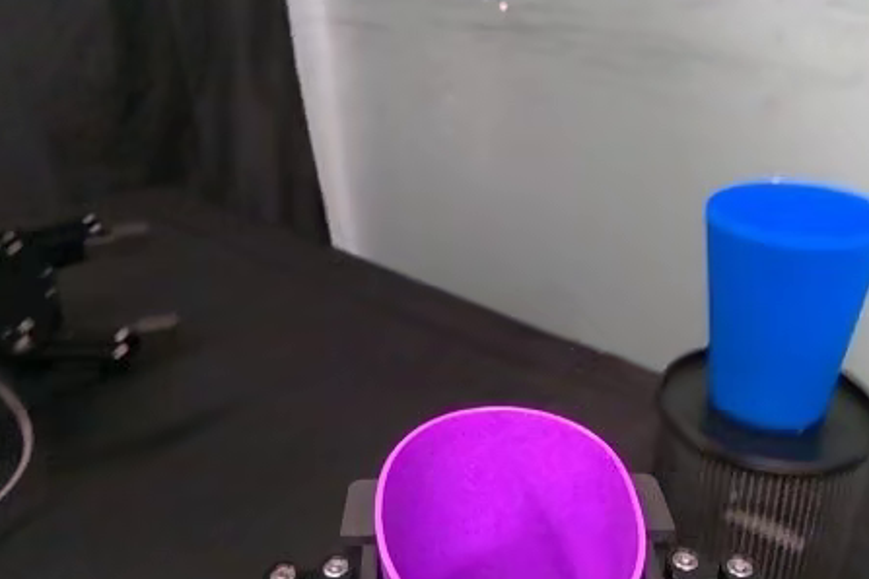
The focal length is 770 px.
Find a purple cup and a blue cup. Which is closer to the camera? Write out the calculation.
Purple cup: at (512, 537), depth ≈ 17.1 cm
Blue cup: at (792, 245), depth ≈ 25.1 cm
Depths: 17.1 < 25.1
Closer: purple cup
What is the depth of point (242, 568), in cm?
36.0
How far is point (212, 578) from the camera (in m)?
0.356
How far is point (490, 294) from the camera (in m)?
1.011
